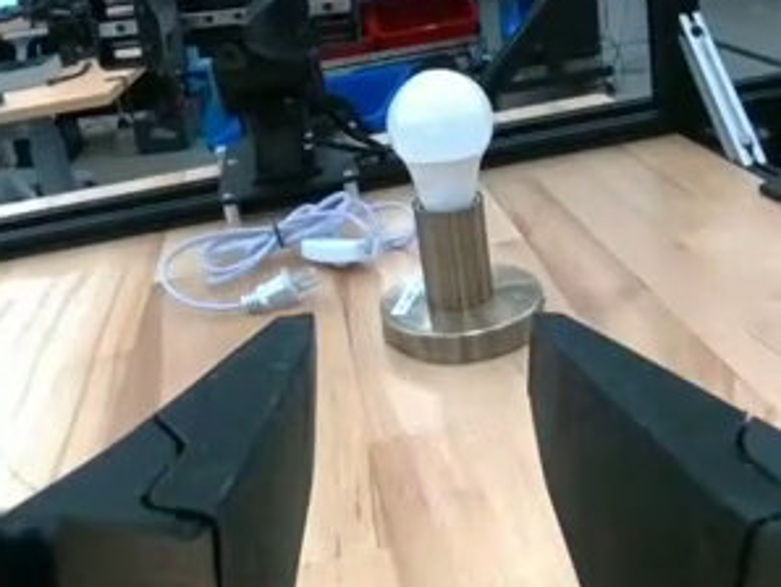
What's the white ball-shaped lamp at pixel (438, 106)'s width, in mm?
52 millimetres.
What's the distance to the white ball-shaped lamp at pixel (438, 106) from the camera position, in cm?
45.5 centimetres.
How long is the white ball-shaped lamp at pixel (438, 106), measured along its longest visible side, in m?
0.076 metres.
